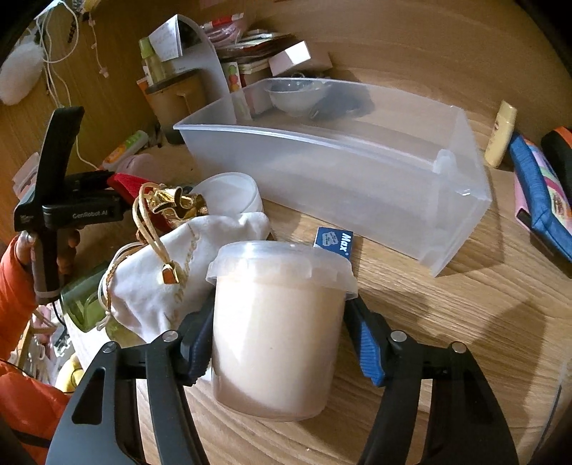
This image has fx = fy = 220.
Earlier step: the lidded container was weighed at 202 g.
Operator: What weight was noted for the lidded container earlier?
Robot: 202 g
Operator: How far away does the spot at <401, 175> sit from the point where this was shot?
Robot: 98 mm
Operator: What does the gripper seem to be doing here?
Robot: Grasping a lidded container
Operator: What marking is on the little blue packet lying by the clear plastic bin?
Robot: White lettering
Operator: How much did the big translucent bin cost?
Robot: Can't tell from the photo
